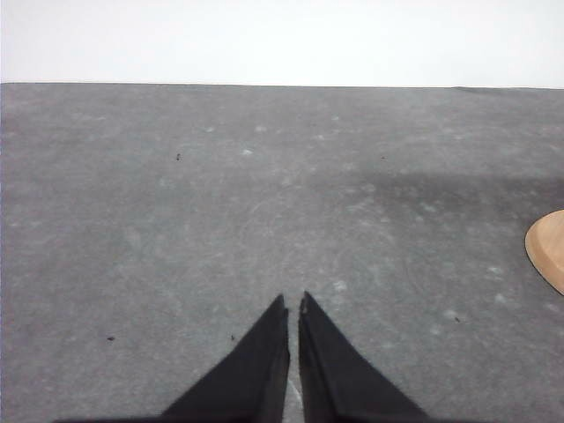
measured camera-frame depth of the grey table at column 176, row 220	35 cm.
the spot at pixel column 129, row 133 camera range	51 cm.
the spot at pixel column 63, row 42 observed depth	64 cm.
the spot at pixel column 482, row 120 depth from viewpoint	59 cm.
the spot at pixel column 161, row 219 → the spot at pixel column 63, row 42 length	47 cm.
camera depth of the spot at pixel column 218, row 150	48 cm.
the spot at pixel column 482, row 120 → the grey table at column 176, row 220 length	47 cm.
